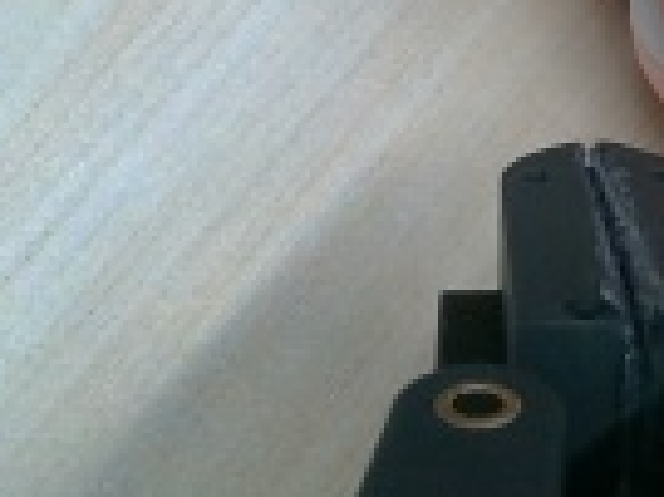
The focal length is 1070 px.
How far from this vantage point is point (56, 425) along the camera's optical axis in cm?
12.7

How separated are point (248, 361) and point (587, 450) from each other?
2.30 inches

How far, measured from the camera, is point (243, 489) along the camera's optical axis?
0.126 meters

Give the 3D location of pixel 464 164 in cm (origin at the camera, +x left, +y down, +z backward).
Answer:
(-1.8, -1.1, -13.9)

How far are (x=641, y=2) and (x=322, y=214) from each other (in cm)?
4.9

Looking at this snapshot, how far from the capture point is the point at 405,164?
0.139m

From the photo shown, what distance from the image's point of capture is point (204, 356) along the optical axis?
13.0 centimetres

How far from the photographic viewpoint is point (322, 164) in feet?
0.452

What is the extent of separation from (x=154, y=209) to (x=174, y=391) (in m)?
0.022

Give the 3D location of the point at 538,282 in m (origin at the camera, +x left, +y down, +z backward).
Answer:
(-0.016, 0.003, -0.083)

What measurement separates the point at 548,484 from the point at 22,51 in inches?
3.89

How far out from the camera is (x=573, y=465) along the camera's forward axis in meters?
0.079

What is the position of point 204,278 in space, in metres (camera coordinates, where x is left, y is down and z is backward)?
(0.015, 0.003, -0.132)

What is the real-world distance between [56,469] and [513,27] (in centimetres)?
8.0

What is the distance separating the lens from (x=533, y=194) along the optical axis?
0.096 m

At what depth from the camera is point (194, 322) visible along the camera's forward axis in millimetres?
131

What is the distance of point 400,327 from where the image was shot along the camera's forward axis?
0.434 ft
